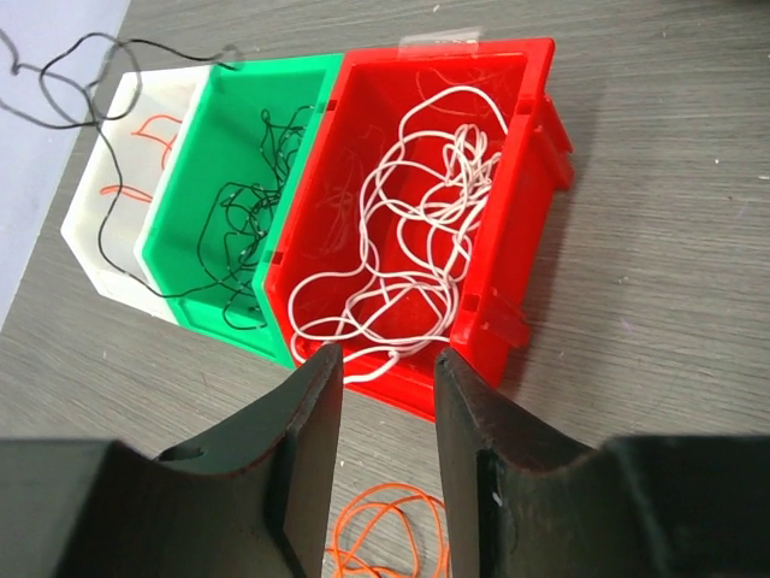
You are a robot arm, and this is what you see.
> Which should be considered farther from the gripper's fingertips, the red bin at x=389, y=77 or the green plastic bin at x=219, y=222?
green plastic bin
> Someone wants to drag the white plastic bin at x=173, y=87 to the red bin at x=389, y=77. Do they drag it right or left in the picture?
right
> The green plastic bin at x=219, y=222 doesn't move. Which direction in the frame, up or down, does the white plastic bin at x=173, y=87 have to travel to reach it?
down
